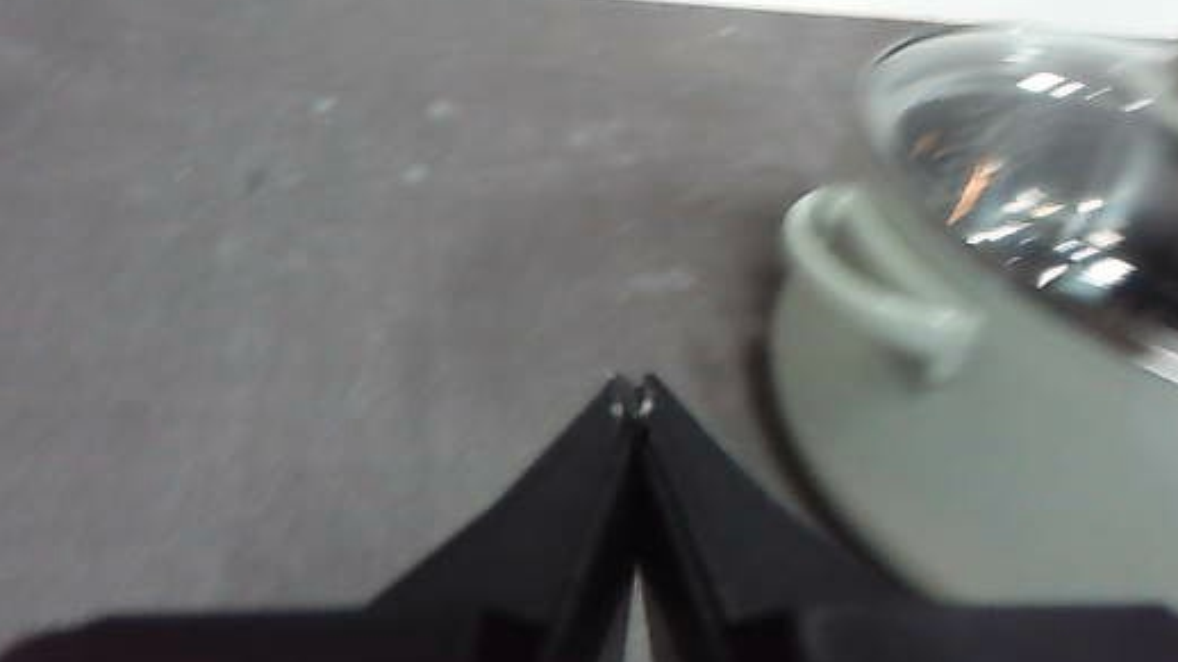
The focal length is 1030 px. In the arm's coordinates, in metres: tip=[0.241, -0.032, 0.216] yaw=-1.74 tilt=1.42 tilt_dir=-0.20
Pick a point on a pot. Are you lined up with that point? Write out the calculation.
Pot: pixel (1024, 403)
Going straight down, the gripper lands: below the image
Gap right in the image ≈ 0.127 m
Gap up in the image ≈ 0.125 m
Image right, in the arm's axes = (cos(yaw), sin(yaw)) = (cos(-1.74), sin(-1.74)) = (-0.168, -0.986)
Image up, in the arm's axes = (-sin(yaw), cos(yaw)) = (0.986, -0.168)
Move = gap right × image right + gap up × image up = 0.127 × (-0.168, -0.986) + 0.125 × (0.986, -0.168) = (0.102, -0.146) m
New position = tip + move = (0.241, -0.032) + (0.102, -0.146) = (0.343, -0.178) m
Length of the move = √(0.102² + (-0.146)²) = 0.178 m
Lined up (within 0.02 m)? 0.178 ≥ 0.02, so no
